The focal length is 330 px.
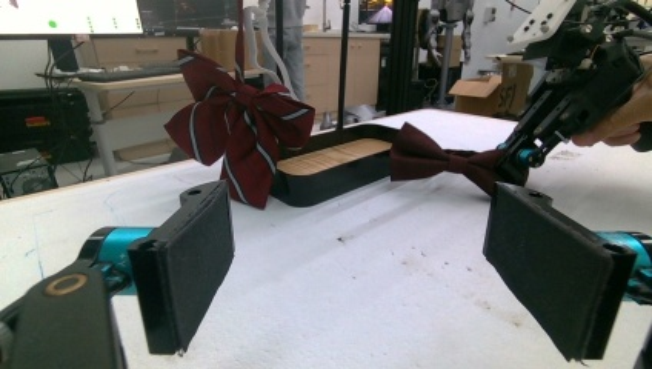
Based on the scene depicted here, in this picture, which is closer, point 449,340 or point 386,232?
point 449,340

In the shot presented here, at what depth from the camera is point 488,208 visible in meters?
0.293

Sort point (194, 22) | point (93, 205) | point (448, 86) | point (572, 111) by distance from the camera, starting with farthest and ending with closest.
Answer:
point (448, 86) > point (194, 22) > point (93, 205) > point (572, 111)

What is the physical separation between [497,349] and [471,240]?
9.8 cm

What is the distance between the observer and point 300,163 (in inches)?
14.62

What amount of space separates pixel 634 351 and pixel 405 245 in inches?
5.01

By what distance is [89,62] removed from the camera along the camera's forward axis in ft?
6.732

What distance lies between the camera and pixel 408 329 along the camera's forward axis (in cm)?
17.1

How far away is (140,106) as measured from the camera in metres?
1.771

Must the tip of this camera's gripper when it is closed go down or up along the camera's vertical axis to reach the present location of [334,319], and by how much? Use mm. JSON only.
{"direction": "down", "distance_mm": 64}

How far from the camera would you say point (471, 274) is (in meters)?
0.210

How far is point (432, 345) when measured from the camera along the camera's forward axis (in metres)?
0.161

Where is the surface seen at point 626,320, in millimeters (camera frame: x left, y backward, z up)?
(-159, -175, -72)

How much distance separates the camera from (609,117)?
27.3 centimetres

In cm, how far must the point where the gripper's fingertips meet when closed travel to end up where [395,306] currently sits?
9.9

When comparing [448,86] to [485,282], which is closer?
[485,282]

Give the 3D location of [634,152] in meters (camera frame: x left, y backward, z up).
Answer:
(-0.405, -0.436, 0.042)

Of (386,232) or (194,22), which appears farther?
(194,22)

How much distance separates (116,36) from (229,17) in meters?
0.588

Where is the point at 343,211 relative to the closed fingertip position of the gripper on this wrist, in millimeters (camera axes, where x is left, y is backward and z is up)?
(-5, -176, -16)

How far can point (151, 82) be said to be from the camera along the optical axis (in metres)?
1.266

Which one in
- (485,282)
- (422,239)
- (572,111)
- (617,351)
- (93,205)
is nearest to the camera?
(617,351)

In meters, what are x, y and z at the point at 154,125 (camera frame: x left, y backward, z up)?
(0.922, -1.783, 0.318)

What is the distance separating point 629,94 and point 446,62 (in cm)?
351.9

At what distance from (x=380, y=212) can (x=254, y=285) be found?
12.8cm

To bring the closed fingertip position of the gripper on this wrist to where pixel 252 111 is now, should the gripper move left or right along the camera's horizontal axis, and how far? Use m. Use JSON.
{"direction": "left", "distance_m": 0.073}

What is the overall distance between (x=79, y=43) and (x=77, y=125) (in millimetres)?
1034
